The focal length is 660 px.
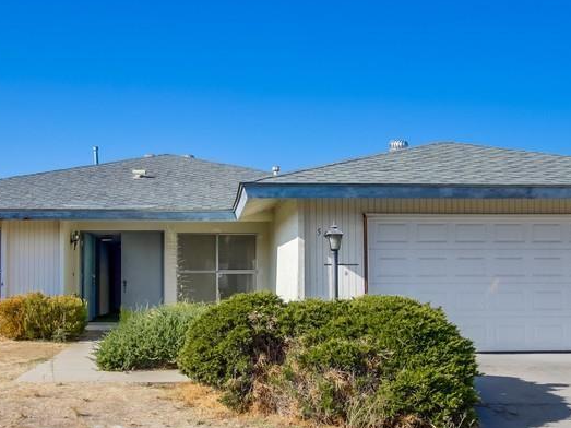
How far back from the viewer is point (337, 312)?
6.53 m

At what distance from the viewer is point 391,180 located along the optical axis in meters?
10.1

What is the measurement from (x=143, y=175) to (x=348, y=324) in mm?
11833

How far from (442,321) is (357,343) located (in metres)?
0.85

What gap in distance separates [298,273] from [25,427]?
5.16 metres

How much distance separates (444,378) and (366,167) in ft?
18.3

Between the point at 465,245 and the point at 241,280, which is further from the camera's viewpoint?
the point at 241,280

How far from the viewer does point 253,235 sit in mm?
14985

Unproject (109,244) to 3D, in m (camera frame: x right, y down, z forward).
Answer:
(-4.73, 0.81, 17.61)

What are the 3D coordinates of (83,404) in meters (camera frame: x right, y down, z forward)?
(-2.17, 2.05, 6.95)

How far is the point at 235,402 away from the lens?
6.60m

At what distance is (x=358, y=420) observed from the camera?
5.73 m

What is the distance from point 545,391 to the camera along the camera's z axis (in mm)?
7822

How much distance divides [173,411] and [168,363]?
9.11 ft

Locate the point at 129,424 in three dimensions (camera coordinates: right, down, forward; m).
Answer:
(-1.49, 2.00, 6.17)

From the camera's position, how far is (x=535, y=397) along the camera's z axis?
24.5ft

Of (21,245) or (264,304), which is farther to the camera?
(21,245)

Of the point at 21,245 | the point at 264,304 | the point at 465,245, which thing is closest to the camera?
the point at 264,304

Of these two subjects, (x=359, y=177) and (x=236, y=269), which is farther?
(x=236, y=269)

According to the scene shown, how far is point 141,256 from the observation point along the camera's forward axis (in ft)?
49.4

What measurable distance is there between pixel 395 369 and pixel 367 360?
0.26 m

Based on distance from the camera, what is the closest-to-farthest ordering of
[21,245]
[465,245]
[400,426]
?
[400,426] → [465,245] → [21,245]

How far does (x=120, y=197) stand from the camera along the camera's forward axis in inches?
579
